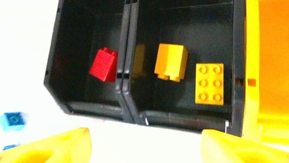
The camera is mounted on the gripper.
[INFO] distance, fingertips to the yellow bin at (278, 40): 21.8 centimetres
